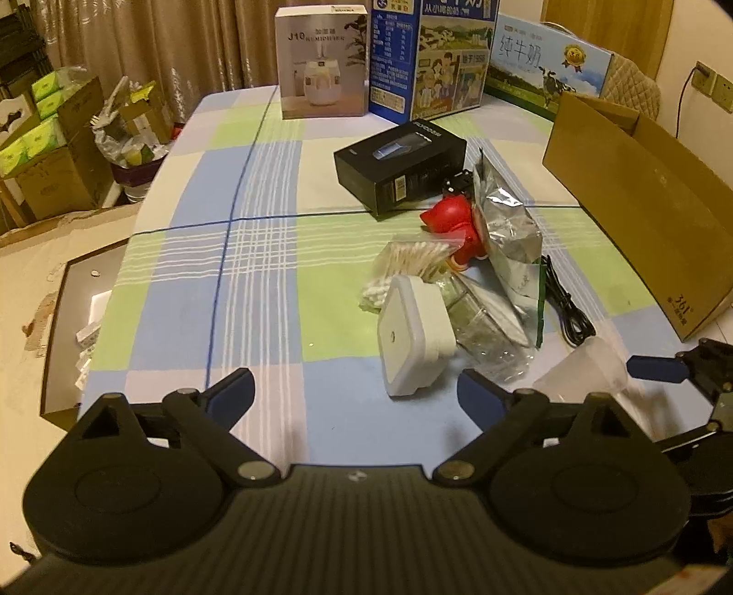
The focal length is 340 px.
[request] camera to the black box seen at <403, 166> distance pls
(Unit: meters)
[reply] 0.322 m
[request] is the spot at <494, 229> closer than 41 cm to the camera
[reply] Yes
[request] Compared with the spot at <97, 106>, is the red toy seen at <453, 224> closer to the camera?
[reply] Yes
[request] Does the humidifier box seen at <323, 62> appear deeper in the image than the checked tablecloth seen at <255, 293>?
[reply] Yes
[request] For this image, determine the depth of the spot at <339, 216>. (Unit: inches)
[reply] 13.7 in
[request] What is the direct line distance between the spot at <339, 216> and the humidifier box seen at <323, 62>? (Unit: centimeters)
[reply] 27.5 cm
